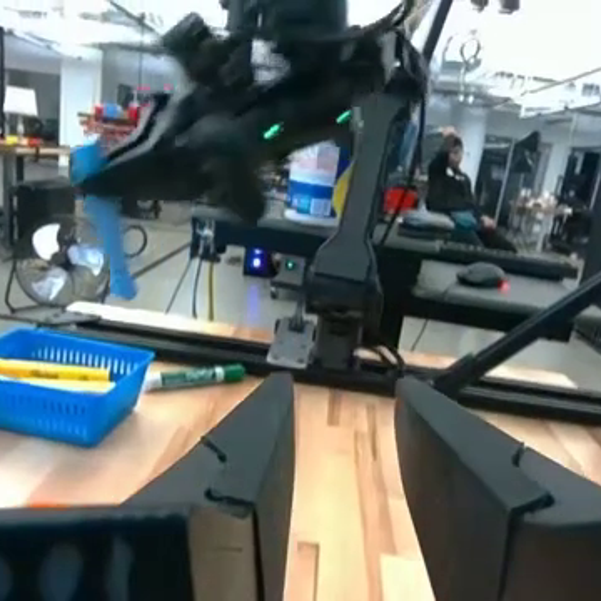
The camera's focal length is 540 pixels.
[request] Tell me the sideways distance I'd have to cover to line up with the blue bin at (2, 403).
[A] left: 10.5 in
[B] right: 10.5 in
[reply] [A] left: 10.5 in
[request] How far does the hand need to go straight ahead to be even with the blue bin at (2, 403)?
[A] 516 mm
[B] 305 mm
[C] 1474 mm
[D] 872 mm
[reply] [B] 305 mm
